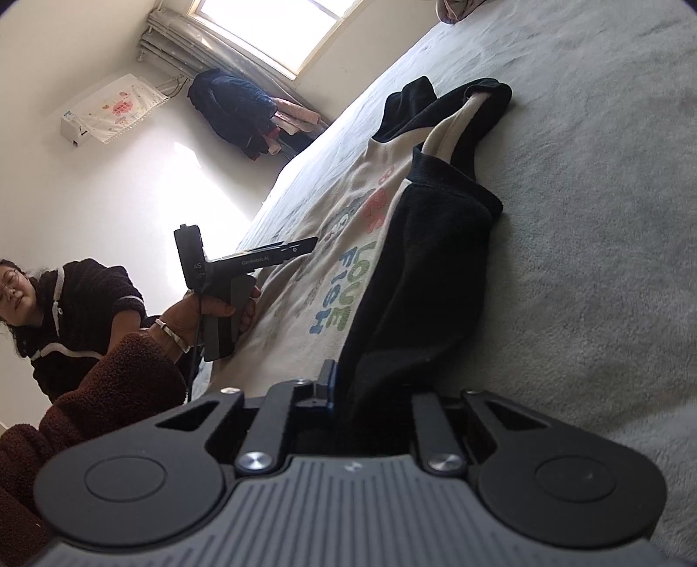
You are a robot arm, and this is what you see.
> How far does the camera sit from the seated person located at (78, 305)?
25.8 inches
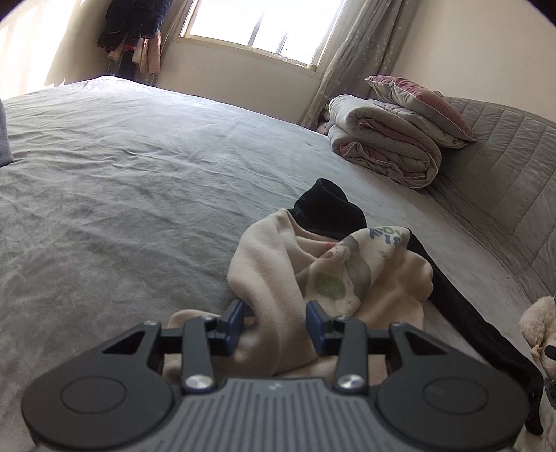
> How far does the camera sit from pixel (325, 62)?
77.6 inches
